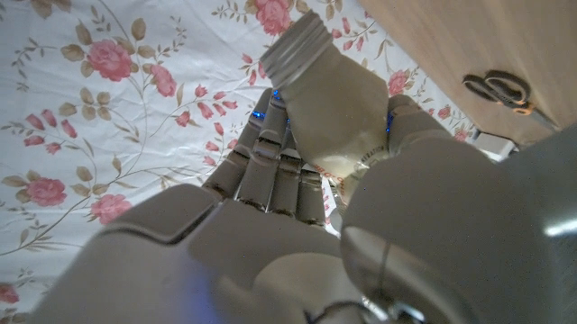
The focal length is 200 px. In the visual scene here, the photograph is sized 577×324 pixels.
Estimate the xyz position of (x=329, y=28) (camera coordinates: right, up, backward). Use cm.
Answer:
(6.6, 22.9, -35.2)

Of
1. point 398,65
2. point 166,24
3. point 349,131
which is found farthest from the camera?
point 398,65

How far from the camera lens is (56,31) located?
10.18 inches

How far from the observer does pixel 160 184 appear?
0.366m

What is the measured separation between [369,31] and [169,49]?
34.3cm

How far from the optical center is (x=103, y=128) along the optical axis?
0.311 metres

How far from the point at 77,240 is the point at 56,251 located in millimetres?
37

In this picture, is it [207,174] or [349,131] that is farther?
[207,174]

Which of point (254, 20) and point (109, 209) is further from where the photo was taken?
point (109, 209)

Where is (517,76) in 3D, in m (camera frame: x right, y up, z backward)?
(0.353, 0.135, -0.314)

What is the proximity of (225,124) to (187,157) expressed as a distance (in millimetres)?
89

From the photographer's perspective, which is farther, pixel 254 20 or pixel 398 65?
pixel 398 65

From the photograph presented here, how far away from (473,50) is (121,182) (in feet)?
1.994

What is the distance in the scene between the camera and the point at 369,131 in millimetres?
95

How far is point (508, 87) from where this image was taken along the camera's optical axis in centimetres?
33.8

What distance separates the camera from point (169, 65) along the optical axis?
306 millimetres

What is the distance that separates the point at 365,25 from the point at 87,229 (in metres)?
0.609

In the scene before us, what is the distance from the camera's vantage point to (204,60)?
316 mm

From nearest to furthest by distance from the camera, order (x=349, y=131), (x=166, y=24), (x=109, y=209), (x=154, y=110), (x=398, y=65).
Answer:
(x=349, y=131) → (x=166, y=24) → (x=154, y=110) → (x=109, y=209) → (x=398, y=65)

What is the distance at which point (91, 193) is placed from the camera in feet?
1.111

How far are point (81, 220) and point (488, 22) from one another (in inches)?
26.45

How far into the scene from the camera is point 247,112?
1.196 ft

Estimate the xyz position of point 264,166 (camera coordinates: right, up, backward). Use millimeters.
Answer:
(-14, 1, -105)
